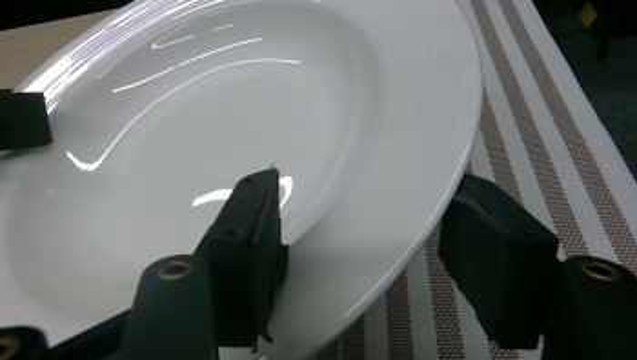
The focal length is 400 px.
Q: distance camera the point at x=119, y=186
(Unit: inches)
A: approx. 6.9 in
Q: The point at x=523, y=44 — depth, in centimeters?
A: approx. 30.4 cm
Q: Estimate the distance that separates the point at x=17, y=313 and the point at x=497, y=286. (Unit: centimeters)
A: approx. 12.2 cm
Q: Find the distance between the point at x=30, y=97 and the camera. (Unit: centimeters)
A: approx. 16.4 cm
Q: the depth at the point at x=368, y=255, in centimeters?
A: approx. 8.2 cm
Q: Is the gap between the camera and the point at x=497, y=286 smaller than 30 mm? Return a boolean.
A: false
